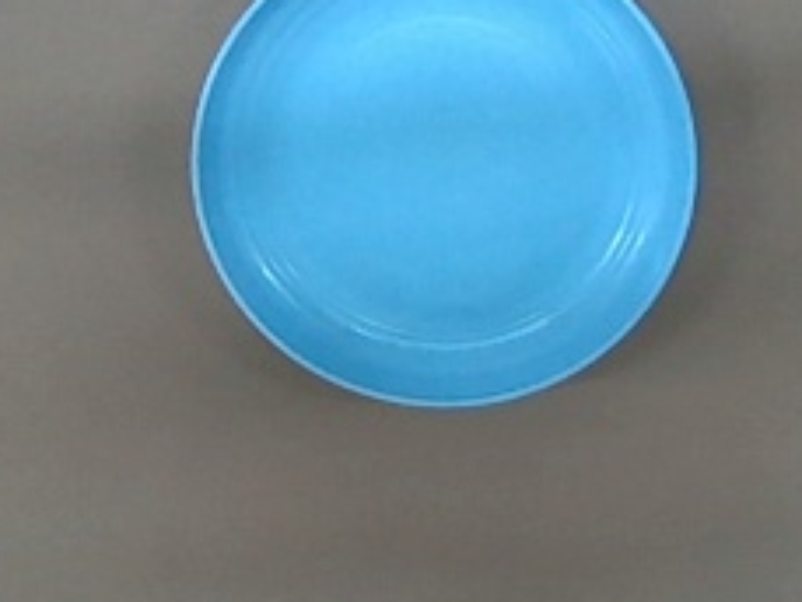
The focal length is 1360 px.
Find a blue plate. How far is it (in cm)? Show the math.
Location: (443, 155)
Edge pixels: (194, 162), (695, 162)
Apparent size = 695 − 194 = 501 px
True size ≈ 19.5 cm
Distance = focal length × true size / apparent size = 1360 × 19.5 / 501 = 52.9 cm
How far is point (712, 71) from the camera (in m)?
0.54
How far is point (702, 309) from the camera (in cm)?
57.0
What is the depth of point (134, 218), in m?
0.56
